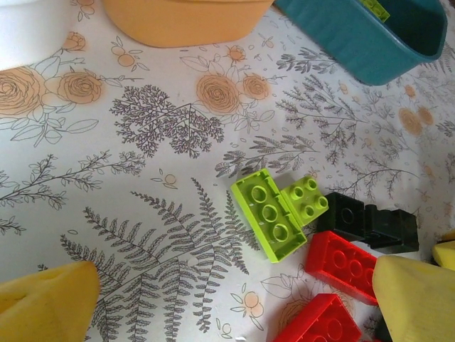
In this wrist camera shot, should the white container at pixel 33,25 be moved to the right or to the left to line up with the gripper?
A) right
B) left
A)

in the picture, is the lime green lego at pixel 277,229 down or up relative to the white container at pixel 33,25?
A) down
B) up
A)

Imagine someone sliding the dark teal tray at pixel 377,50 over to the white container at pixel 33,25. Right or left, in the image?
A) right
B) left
B)

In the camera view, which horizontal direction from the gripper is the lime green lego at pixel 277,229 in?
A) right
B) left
A)

